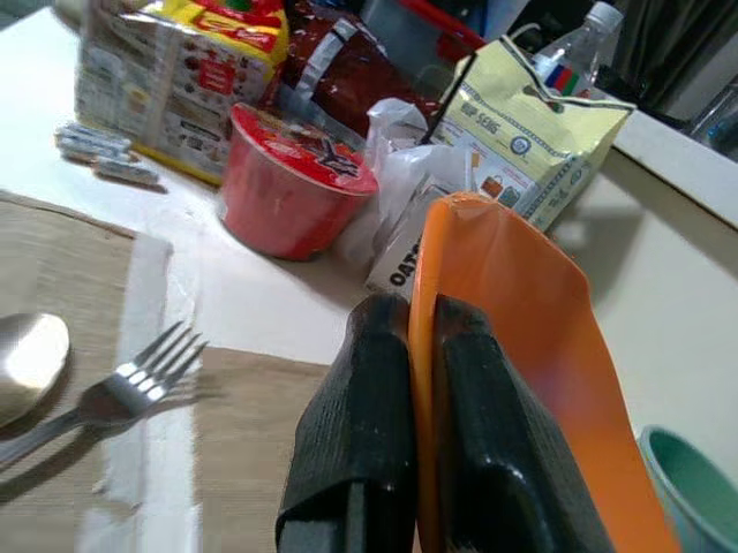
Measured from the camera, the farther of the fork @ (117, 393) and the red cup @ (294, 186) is the red cup.
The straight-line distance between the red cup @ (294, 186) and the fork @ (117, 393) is seven inches.
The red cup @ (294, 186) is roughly four inches across.
